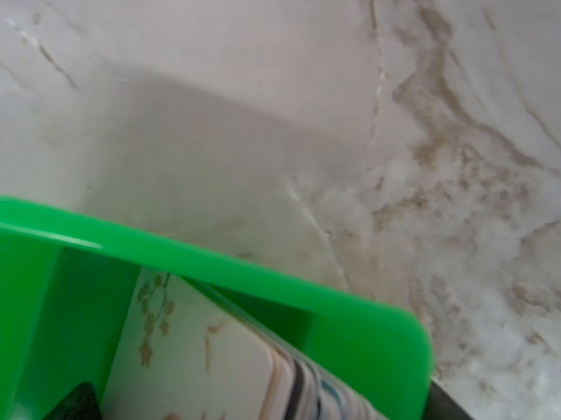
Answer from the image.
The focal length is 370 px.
the small green tray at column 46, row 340 along-axis offset from the fingertips: 1.0 centimeters
lateral move to align with the small green tray: Left 5.5 centimeters
the small green tray above/below tool axis (wrist cam): Up 1.0 centimeters
